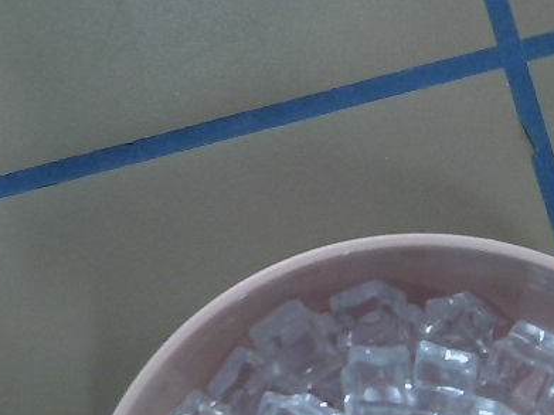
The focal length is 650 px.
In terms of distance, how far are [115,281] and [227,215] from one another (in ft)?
0.19

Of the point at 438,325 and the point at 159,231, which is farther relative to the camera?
the point at 159,231

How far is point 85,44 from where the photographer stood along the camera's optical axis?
0.962 feet

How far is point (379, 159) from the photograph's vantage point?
11.41 inches

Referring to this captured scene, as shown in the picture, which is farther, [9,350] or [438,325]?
[9,350]

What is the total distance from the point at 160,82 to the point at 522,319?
176 mm

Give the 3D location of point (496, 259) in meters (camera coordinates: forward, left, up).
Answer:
(0.195, -0.063, -0.015)

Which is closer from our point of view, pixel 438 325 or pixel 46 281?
pixel 438 325

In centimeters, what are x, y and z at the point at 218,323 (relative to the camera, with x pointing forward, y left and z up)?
(19.6, 1.8, -3.5)

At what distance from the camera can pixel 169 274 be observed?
0.926 ft

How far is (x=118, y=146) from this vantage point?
288 mm

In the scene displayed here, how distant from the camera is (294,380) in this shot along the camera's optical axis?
23.1 cm

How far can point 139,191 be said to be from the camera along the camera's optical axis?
0.29 m

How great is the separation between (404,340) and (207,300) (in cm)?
9.0

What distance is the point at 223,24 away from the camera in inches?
11.63

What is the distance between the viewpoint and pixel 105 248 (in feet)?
0.93

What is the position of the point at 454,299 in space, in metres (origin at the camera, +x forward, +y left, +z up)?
(0.235, -0.062, -0.032)

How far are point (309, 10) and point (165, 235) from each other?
0.392 ft

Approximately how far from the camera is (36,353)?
277 millimetres

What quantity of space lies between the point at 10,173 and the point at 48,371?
0.294ft

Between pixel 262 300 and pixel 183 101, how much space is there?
120 mm
